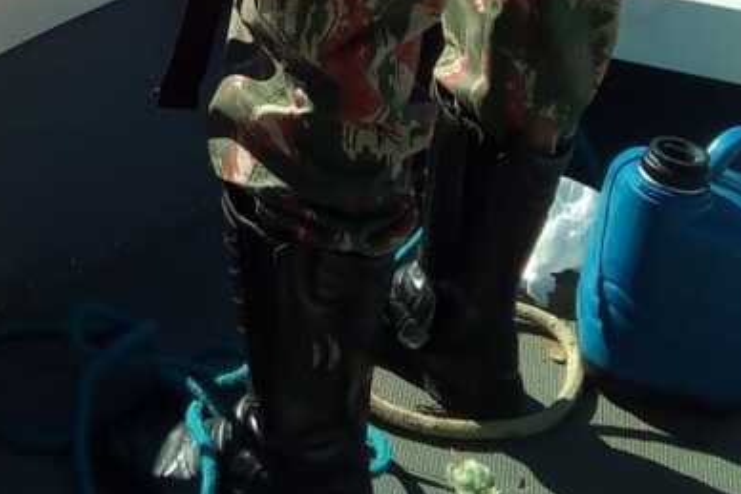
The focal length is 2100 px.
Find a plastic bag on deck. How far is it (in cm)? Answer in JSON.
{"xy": [560, 241], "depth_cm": 260.7}
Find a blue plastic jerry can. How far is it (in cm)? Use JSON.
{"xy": [690, 267], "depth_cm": 231.3}
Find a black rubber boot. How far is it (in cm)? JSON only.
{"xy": [285, 407], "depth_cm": 205.2}
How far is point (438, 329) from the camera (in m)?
2.328
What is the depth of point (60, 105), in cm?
253.8
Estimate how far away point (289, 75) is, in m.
1.954
